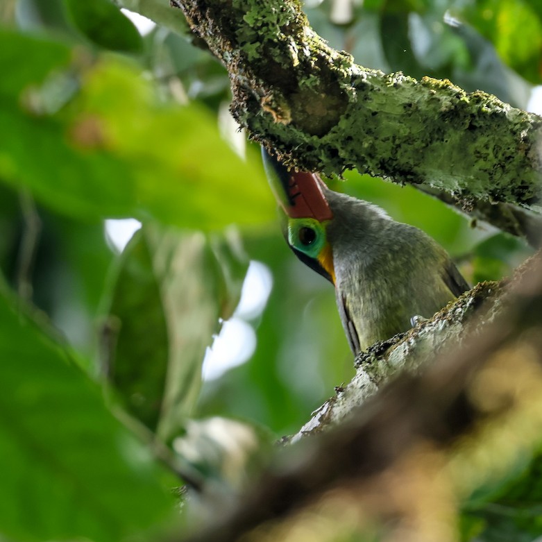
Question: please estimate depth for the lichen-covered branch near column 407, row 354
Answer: Estimated at 0.775 m.

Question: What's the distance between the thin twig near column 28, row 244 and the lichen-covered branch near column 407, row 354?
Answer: I'd say 0.277 m.

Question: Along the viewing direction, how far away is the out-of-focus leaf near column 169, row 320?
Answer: Estimated at 0.865 m.

